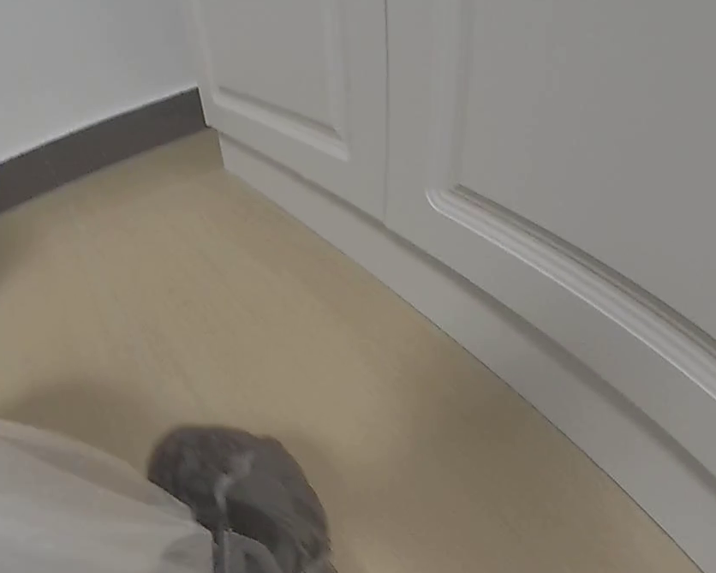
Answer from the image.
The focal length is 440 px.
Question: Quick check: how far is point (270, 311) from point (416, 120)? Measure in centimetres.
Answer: Around 24.1 cm

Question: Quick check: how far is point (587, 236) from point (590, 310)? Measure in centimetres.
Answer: Around 4.7 cm

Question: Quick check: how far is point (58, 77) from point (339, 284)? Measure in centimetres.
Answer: Around 62.2 cm

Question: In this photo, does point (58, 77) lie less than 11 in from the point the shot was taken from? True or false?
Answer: False

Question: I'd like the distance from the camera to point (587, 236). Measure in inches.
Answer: Around 10.7 in

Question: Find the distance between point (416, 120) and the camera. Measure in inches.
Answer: Around 13.4 in

